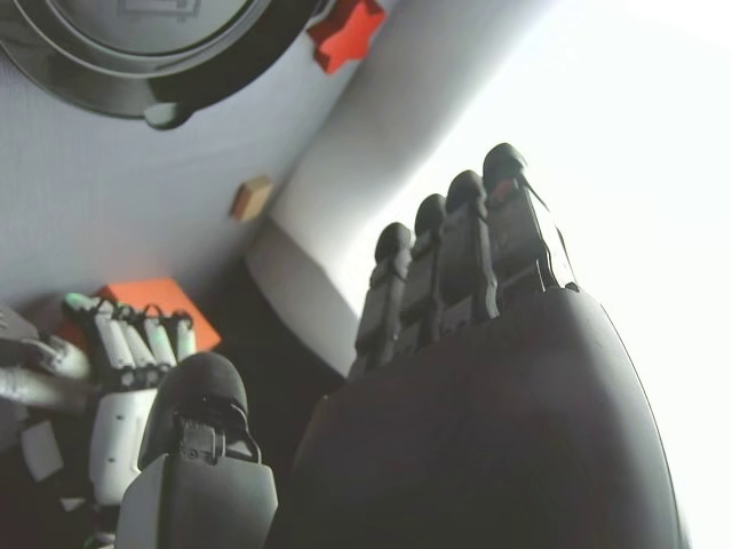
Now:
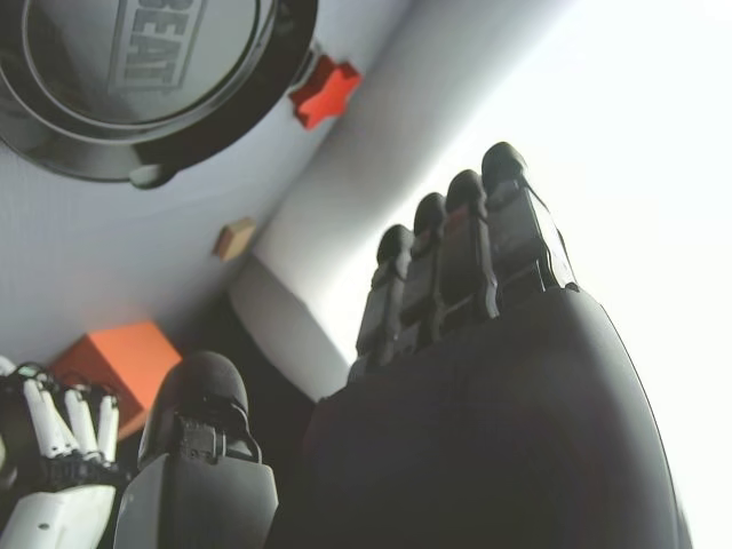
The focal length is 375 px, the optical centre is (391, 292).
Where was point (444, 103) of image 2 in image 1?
[473, 45]
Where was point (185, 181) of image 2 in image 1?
[202, 124]
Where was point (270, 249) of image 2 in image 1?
[287, 212]
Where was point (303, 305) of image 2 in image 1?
[321, 269]
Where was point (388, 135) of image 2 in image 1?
[411, 83]
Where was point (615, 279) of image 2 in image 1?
[650, 239]
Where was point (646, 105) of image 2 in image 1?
[695, 45]
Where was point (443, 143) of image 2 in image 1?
[470, 91]
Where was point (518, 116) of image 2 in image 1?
[554, 58]
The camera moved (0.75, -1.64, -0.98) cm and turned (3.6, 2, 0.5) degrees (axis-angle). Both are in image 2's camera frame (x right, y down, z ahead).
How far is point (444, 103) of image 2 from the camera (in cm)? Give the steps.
Same point in image 1: (473, 45)
Lens distortion: small
Corrected for the turn = (473, 45) rotated by (-3.6, -2, -0.5) degrees = (455, 78)
Shift in y = 78 - 103 = -25 px
Pixels from centre = 78 - 292 = -214 px
Depth = (focal length × move down - pixels from centre × move ahead) / shift = (375 × (-1.64) - (-214) × (-0.98)) / (-25) = (-615 - 209.72) / (-25) = -824.72 / (-25) = 33.0 cm
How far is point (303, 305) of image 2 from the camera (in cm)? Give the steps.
Same point in image 1: (321, 269)
Lens distortion: small
Corrected for the turn = (321, 269) rotated by (-3.6, -2, -0.5) degrees = (307, 293)
Shift in y = 293 - 305 = -12 px
Pixels from centre = 293 - 292 = 1 px
Depth = (focal length × move down - pixels from centre × move ahead) / shift = (375 × (-1.64) - 1 × (-0.98)) / (-12) = (-615 - (-0.98)) / (-12) = -614.02 / (-12) = 51.2 cm
